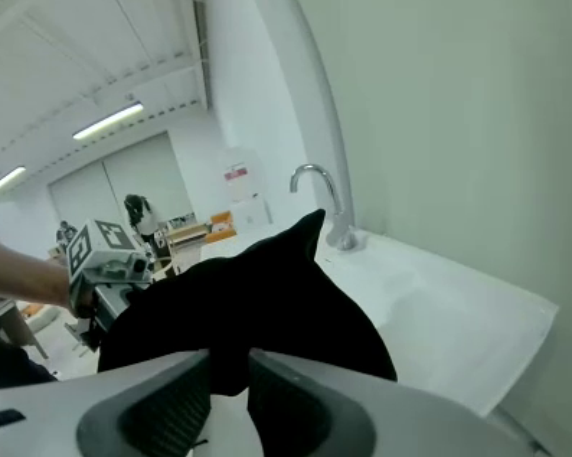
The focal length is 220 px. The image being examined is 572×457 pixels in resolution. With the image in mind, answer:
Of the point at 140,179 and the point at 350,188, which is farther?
the point at 140,179

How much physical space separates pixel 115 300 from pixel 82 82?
338.2 cm

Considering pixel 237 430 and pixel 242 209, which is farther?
pixel 242 209

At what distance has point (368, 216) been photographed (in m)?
0.85

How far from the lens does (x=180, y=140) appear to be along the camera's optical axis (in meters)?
3.91

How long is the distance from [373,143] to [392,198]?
0.19m

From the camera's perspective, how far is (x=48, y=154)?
8.479 feet

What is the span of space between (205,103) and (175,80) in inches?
37.73

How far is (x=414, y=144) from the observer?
0.56 meters

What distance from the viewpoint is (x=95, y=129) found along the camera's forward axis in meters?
2.46

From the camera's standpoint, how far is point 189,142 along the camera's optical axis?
12.992 ft

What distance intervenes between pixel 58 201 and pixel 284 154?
5.37 meters

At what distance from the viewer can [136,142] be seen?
3607mm

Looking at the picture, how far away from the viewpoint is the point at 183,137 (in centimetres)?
391.5

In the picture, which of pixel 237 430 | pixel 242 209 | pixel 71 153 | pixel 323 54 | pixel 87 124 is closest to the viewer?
pixel 237 430

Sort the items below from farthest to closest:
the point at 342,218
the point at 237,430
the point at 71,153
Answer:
1. the point at 71,153
2. the point at 342,218
3. the point at 237,430

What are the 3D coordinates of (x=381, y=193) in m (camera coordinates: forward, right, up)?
(0.748, 0.327, 0.118)

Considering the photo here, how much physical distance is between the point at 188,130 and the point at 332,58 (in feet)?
13.40

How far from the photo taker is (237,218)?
6.015 ft

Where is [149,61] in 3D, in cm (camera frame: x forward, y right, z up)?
(207.9, -162.8, 223.5)

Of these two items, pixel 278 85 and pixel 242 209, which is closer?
pixel 278 85

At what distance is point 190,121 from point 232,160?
305.3 centimetres

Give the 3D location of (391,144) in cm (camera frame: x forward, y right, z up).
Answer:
(63.7, 32.2, 24.9)
